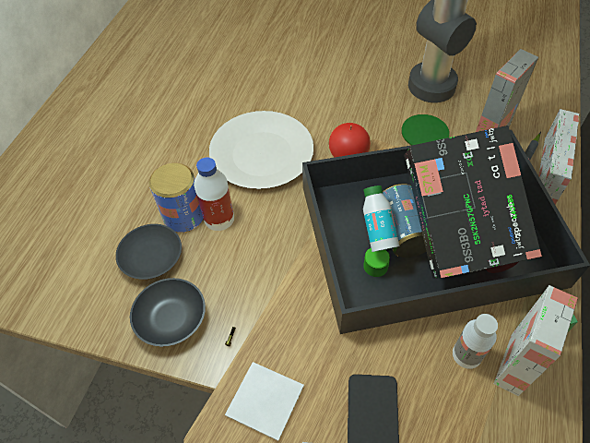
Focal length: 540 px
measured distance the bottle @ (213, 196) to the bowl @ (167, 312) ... 202 mm
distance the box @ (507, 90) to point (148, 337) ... 733 mm
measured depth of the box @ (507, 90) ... 934 mm
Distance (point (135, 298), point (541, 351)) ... 600 mm
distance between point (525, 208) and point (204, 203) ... 513 mm
